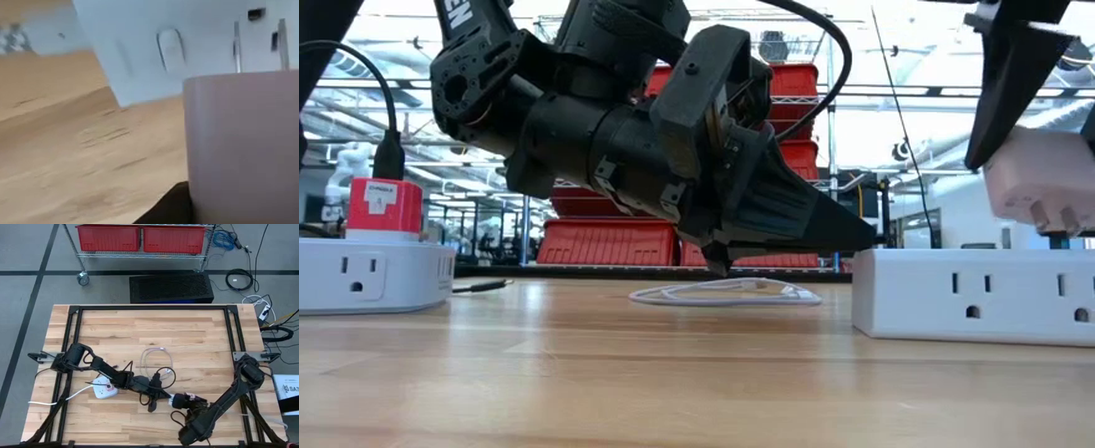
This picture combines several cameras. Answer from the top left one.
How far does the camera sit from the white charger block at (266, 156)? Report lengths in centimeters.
around 8 centimeters

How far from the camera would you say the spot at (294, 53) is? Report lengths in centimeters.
around 12 centimeters

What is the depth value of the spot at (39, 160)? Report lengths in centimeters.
around 21 centimeters

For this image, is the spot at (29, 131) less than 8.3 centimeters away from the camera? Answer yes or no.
no

